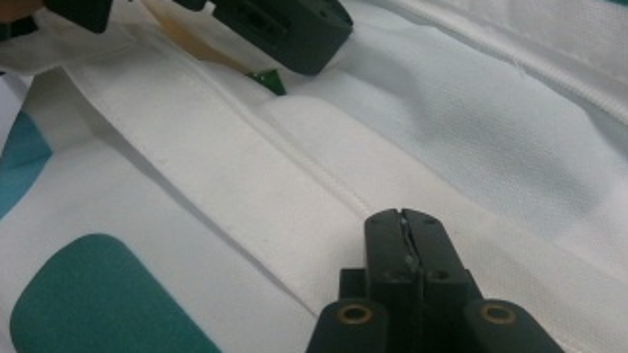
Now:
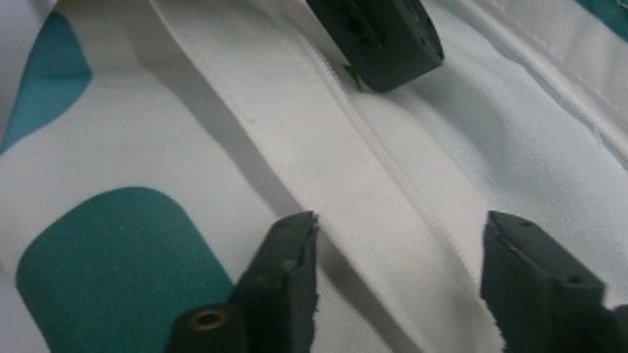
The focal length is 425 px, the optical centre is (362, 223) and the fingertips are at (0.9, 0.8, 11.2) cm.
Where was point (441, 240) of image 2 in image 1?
[360, 214]
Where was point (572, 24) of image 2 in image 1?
out of view
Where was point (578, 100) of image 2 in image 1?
[491, 40]
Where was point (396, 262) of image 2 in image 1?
[312, 251]
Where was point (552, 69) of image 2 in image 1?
[461, 19]
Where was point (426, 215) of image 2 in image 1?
[341, 194]
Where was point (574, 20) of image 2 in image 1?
out of view
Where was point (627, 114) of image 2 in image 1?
[538, 37]
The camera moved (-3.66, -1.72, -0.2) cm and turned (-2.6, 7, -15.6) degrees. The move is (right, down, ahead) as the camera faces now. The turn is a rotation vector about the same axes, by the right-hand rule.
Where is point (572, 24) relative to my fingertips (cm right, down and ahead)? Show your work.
Same point in image 1: out of view, so can't triangulate
Estimated depth ≈ 14.8 cm
Right of the camera = (x − centre x) × depth ÷ focal length = (572 − 362) × 14.8 ÷ 425 = 7.3 cm
Down from the camera = (y − centre y) × depth ÷ focal length = (24 − 223) × 14.8 ÷ 425 = -6.9 cm
Offset = (right, down, depth) − fingertips = (7.3, -6.9, 14.8) − (0.9, 0.8, 11.2) = (6.4, -7.7, 3.6) cm
Between the fingers? no
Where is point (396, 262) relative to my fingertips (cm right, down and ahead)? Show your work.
Same point in image 1: (312, 251)
Lens distortion: small
Without the rotation = (312, 251) rotated by (2.6, -7, 15.6) degrees = (256, 210)
Disparity in x = 256 − 396 = -140 px
Pixels from centre = 256 − 362 = -106 px
Depth = (focal length × move right − pixels from centre × move ahead) ÷ disparity = (425 × (-3.66) − (-106) × (-0.2)) ÷ (-140) = (-1555.5 − 21.2) ÷ (-140) = -1576.7 ÷ (-140) = 11.3 cm
Right of the camera = (x − centre x) × depth ÷ focal length = (396 − 362) × 11.3 ÷ 425 = 0.9 cm
Down from the camera = (y − centre y) × depth ÷ focal length = (262 − 223) × 11.3 ÷ 425 = 1.0 cm
Offset = (right, down, depth) − fingertips = (0.9, 1.0, 11.3) − (0.9, 0.8, 11.2) = (0.0, 0.2, 0.1) cm
Between the fingers? yes
